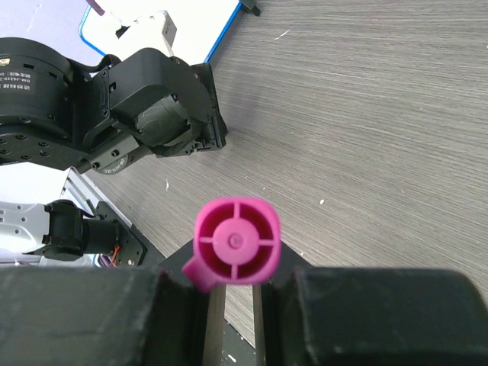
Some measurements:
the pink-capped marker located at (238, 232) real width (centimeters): 1.9
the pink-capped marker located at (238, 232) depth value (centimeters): 6.4
